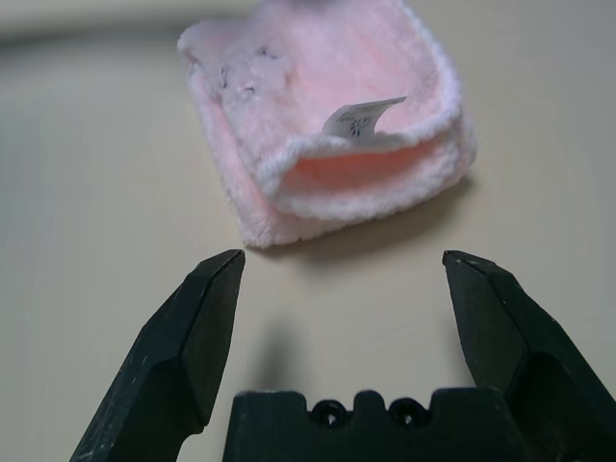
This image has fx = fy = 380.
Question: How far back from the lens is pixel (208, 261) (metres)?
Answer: 0.111 metres

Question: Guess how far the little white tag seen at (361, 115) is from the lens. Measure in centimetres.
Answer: 14.3 centimetres

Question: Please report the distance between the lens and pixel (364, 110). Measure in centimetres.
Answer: 14.1 centimetres

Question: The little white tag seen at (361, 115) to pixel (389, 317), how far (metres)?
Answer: 0.081 metres

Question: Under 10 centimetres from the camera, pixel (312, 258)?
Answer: nope

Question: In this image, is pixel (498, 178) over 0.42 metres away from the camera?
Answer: nope

